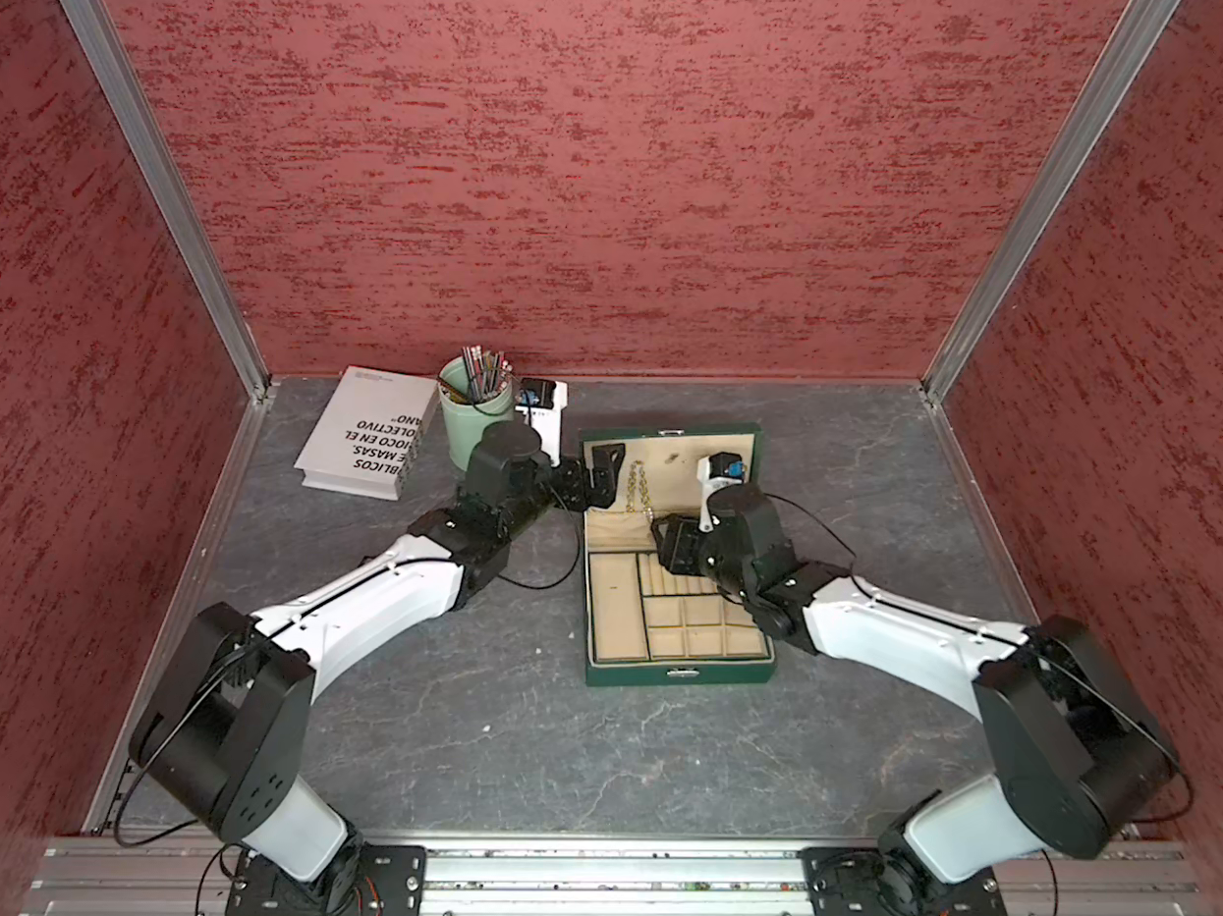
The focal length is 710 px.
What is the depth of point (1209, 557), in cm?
74.7
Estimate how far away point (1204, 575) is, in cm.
75.1
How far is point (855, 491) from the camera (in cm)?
109.7
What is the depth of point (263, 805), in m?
0.466
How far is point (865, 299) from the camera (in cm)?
114.5
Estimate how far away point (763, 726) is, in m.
0.869
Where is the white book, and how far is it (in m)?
(365, 439), 1.093 m
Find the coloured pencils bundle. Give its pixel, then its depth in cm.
(486, 373), 104.2 cm
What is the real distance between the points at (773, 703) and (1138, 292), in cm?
65.5
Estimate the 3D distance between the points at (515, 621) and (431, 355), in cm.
51.1
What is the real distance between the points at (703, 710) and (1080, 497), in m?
0.570
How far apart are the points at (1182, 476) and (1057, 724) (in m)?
0.511
